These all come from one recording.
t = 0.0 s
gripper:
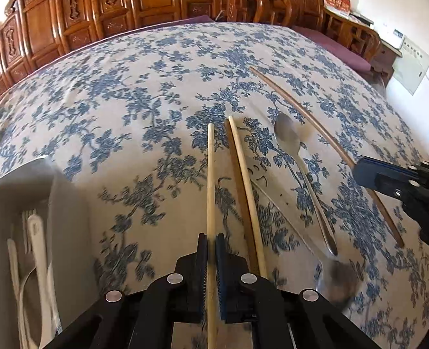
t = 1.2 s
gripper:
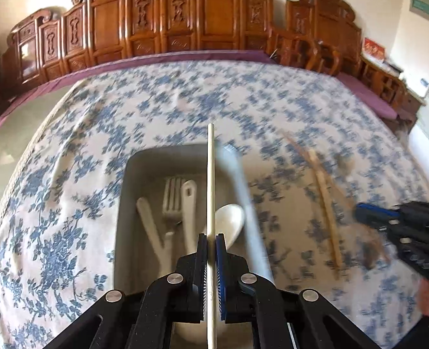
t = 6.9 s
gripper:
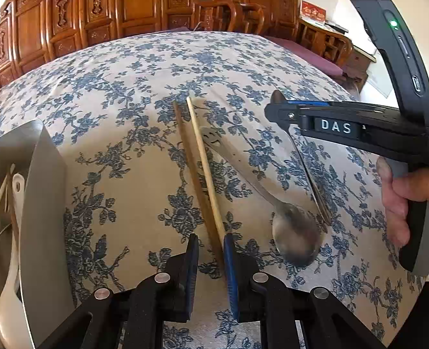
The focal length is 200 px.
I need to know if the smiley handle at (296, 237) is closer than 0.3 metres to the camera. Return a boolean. true
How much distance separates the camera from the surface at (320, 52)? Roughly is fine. Roughly 1.04 metres.
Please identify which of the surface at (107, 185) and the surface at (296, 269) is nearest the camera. Going with the surface at (296, 269).
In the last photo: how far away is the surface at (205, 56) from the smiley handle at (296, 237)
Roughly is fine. About 0.37 metres apart.
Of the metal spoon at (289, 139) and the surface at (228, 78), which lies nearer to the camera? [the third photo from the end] The nearer one is the metal spoon at (289, 139).
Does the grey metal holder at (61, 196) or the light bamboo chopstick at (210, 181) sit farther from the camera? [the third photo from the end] It would be the light bamboo chopstick.
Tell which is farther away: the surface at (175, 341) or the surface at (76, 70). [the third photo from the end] The surface at (76, 70) is further away.
